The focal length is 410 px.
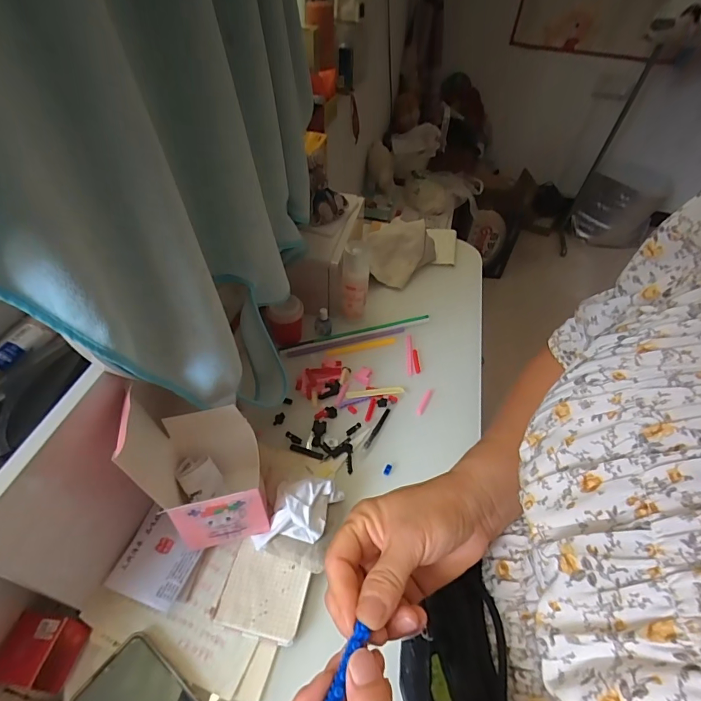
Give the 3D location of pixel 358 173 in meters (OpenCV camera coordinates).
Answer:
(0.030, -0.659, 1.517)

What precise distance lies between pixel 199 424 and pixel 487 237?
1.908 meters

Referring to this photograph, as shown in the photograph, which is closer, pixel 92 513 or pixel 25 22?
pixel 25 22

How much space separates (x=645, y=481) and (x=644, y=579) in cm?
4.1

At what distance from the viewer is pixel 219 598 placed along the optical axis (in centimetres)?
44.0

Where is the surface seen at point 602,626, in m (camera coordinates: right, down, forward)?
(0.108, 0.119, 0.176)

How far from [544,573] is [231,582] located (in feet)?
1.184

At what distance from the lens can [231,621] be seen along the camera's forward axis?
1.392ft

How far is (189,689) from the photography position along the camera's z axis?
1.276 ft

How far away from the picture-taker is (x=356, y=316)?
29.29 inches

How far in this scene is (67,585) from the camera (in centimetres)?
46.1

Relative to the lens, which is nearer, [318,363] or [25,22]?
[25,22]

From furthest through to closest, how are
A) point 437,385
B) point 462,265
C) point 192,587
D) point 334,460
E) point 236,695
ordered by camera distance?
point 462,265 → point 437,385 → point 334,460 → point 192,587 → point 236,695

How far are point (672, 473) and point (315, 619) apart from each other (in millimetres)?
389

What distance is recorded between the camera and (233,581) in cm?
45.0

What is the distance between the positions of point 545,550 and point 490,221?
201.9 cm

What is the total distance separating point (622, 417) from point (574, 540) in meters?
0.066

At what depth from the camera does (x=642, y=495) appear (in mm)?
183

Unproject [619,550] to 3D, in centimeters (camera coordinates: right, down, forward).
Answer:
(11.8, 8.8, 17.9)

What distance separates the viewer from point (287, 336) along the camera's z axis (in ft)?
2.272

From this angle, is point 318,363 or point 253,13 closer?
point 253,13

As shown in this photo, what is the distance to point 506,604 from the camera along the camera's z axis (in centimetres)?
27.2

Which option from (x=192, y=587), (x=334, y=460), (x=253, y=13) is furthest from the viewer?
(x=334, y=460)
